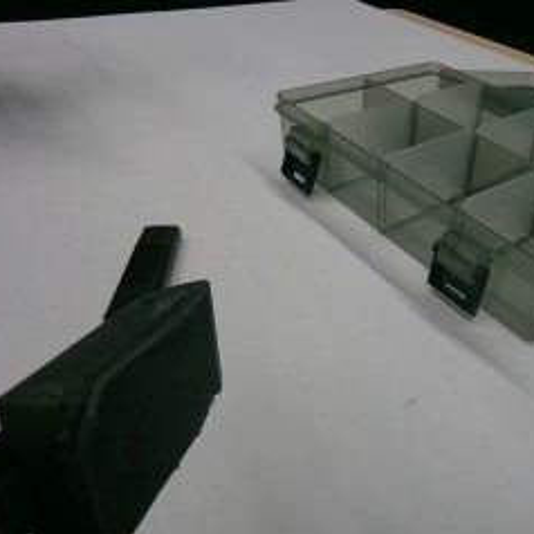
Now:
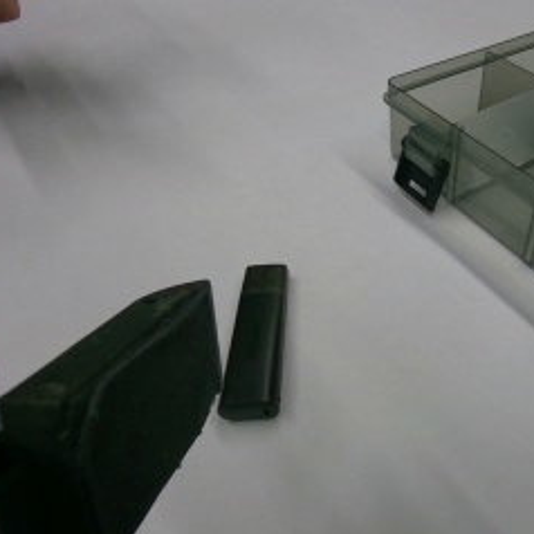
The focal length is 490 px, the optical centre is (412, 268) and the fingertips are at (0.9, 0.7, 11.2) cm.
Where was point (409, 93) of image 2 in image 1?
[297, 105]
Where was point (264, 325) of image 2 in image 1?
[151, 269]
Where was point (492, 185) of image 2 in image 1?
[365, 179]
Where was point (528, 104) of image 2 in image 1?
[388, 113]
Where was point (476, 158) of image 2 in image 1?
[340, 148]
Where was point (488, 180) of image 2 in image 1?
[362, 175]
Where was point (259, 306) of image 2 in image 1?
[149, 255]
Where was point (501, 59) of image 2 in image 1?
[378, 86]
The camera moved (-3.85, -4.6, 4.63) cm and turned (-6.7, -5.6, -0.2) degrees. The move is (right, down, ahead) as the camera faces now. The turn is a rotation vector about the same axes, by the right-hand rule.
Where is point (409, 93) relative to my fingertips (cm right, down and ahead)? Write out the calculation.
Same point in image 1: (297, 105)
Lens distortion: small
Without the rotation = (297, 105) rotated by (6.7, 5.6, 0.2) degrees = (343, 42)
Disparity in x = 343 − 409 = -66 px
Pixels from centre = 343 − 412 = -69 px
Depth = (focal length × move right − pixels from centre × move ahead) / disparity = (490 × (-3.85) − (-69) × 4.63) / (-66) = (-1886.5 − (-319.47)) / (-66) = -1567.03 / (-66) = 23.7 cm
Right of the camera = (x − centre x) × depth / focal length = (409 − 412) × 23.7 / 490 = -0.1 cm
Down from the camera = (y − centre y) × depth / focal length = (93 − 268) × 23.7 / 490 = -8.5 cm
From the fingertips = (right, down, depth) − fingertips = (-0.1, -8.5, 23.7) − (0.9, 0.7, 11.2) = (-1.0, -9.2, 12.5) cm
Between the fingers? no
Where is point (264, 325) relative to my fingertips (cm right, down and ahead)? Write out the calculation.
Same point in image 1: (151, 269)
Lens distortion: small
Without the rotation = (151, 269) rotated by (6.7, 5.6, 0.2) degrees = (208, 212)
Disparity in y = 212 − 325 = -113 px
Pixels from centre = 212 − 268 = -56 px
Depth = (focal length × move down − pixels from centre × move ahead) / disparity = (490 × (-4.6) − (-56) × 4.63) / (-113) = (-2254 − (-259.28)) / (-113) = -1994.72 / (-113) = 17.7 cm
Right of the camera = (x − centre x) × depth / focal length = (264 − 412) × 17.7 / 490 = -5.3 cm
Down from the camera = (y − centre y) × depth / focal length = (325 − 268) × 17.7 / 490 = 2.1 cm
From the fingertips = (right, down, depth) − fingertips = (-5.3, 2.1, 17.7) − (0.9, 0.7, 11.2) = (-6.2, 1.4, 6.5) cm
Between the fingers? no
